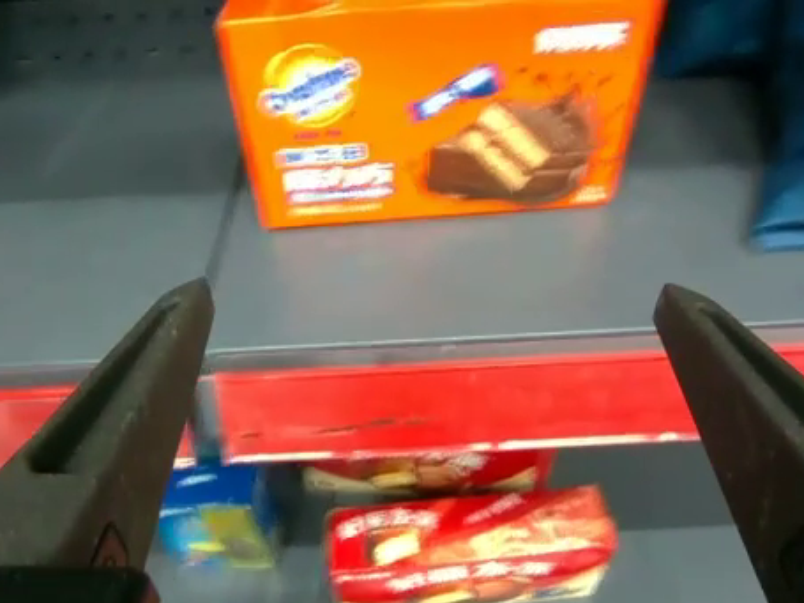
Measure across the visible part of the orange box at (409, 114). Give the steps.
True size ~ 19.0 cm
Endpoints: (235, 114), (635, 114)
Size in pixels = 635 - 235 = 400 px
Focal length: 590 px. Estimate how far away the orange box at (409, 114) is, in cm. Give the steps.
Depth = focal length * true size / size in pixels = 590 * 19.0 / 400 = 28.0 cm
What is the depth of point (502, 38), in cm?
25.9
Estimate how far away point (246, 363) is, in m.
0.252
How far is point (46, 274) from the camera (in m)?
0.292
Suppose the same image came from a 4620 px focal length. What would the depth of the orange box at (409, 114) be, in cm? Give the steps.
Depth = focal length * true size / size in pixels = 4620 * 19.0 / 400 = 219.4 cm
